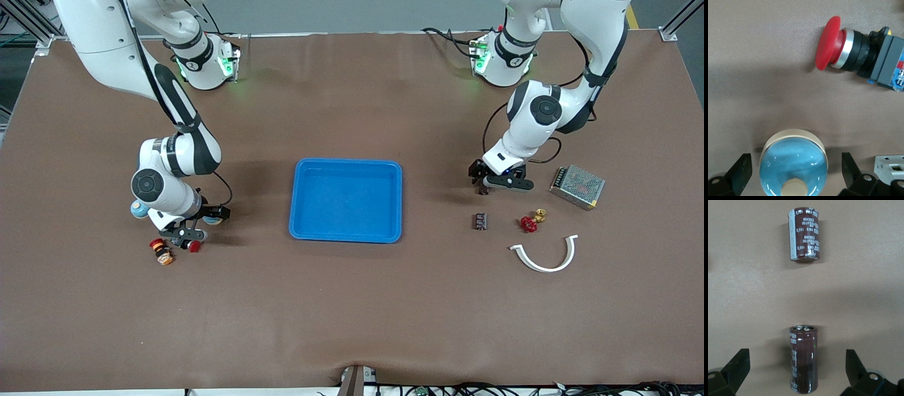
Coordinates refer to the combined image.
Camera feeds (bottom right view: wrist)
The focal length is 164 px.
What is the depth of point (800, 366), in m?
0.157
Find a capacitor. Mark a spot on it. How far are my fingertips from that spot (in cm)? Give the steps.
Where the fingertips would meet: at (797, 358), depth ≈ 16.4 cm
Capacitor: at (803, 361), depth ≈ 15.7 cm
Ahead = object depth - fingertip depth = 15.7 - 16.4 = -0.7 cm
Right of the fingertips ≈ 0.6 cm
Down from the fingertips ≈ 0.1 cm
Distance = sqrt(ahead^2 + right^2 + down^2) = sqrt((-0.7)^2 + 0.6^2 + 0.1^2) = 0.9 cm
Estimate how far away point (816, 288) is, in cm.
18.1
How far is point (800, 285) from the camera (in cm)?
18.1
